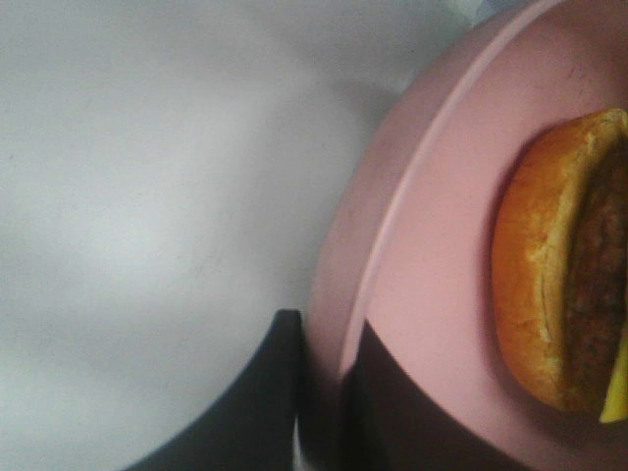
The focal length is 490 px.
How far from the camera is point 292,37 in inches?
8.40

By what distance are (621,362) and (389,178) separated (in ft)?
0.273

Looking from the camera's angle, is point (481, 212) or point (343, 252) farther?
point (481, 212)

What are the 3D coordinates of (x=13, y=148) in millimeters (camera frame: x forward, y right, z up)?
(162, -98, 22)

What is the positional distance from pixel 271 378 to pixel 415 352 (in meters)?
0.062

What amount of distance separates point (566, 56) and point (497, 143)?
0.030 metres

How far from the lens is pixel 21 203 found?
16.6 centimetres

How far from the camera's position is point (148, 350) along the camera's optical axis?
20.0 centimetres

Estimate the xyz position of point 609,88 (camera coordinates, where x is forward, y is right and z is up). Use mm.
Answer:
(150, 90, 39)

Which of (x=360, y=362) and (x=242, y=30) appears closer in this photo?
(x=360, y=362)

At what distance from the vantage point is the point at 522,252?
0.138m

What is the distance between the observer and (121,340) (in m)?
0.193

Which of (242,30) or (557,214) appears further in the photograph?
(242,30)

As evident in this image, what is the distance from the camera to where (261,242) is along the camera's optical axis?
0.727 feet

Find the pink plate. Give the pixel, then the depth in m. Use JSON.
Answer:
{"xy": [432, 246], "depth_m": 0.136}

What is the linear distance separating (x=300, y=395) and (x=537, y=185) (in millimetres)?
92

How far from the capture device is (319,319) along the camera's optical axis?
92 millimetres

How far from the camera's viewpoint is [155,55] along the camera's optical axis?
18.2cm
